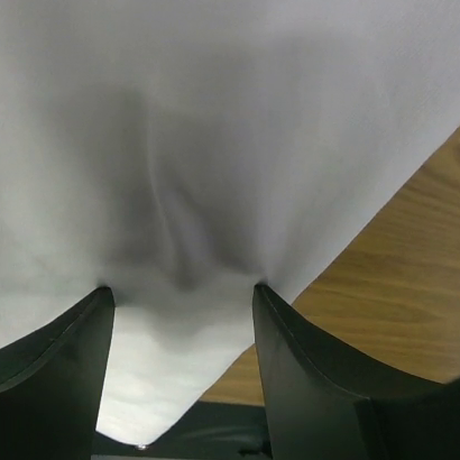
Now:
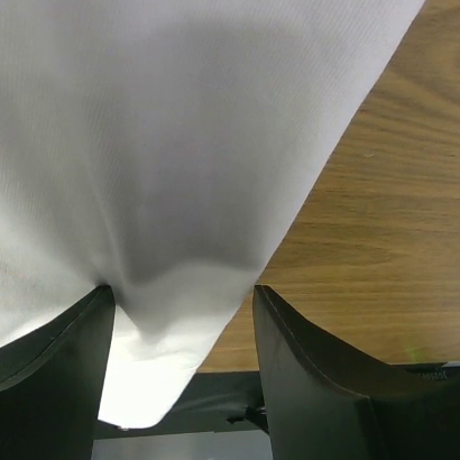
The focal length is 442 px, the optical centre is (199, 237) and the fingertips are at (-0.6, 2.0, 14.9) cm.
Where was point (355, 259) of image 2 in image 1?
[395, 316]
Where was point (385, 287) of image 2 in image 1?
[418, 345]
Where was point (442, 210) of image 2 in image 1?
out of view
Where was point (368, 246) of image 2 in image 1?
[410, 306]
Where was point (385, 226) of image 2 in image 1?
[428, 290]
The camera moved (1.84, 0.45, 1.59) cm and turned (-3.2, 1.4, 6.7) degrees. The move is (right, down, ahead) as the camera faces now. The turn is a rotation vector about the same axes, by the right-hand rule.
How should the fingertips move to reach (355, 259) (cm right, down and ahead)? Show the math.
Match in image 1: (395, 316)
Lens distortion: small
Corrected for the turn = (395, 316) rotated by (3.2, -1.4, -6.7) degrees = (387, 268)
Disparity in x = 387 - 355 = 32 px
Pixels from centre = 387 - 199 = 188 px
Depth = (focal length * move right - pixels from centre * move ahead) / disparity = (442 * 1.84 - 188 * 1.59) / 32 = (813.28 - 298.92) / 32 = 514.36 / 32 = 16.1 cm
Right of the camera = (x - centre x) * depth / focal length = (355 - 199) * 16.1 / 442 = 5.7 cm
Down from the camera = (y - centre y) * depth / focal length = (259 - 237) * 16.1 / 442 = 0.8 cm
Offset = (right, down, depth) - fingertips = (5.7, 0.8, 16.1) - (-0.6, 2.0, 14.9) = (6.3, -1.2, 1.2) cm
Between the fingers? no
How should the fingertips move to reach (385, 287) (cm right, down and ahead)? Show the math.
Match in image 1: (418, 345)
Lens distortion: small
Corrected for the turn = (418, 345) rotated by (3.2, -1.4, -6.7) degrees = (412, 293)
Disparity in x = 412 - 385 = 27 px
Pixels from centre = 412 - 199 = 213 px
Depth = (focal length * move right - pixels from centre * move ahead) / disparity = (442 * 1.84 - 213 * 1.59) / 27 = (813.28 - 338.67) / 27 = 474.61 / 27 = 17.6 cm
Right of the camera = (x - centre x) * depth / focal length = (385 - 199) * 17.6 / 442 = 7.4 cm
Down from the camera = (y - centre y) * depth / focal length = (287 - 237) * 17.6 / 442 = 2.0 cm
Offset = (right, down, depth) - fingertips = (7.4, 2.0, 17.6) - (-0.6, 2.0, 14.9) = (8.0, 0.0, 2.7) cm
Between the fingers? no
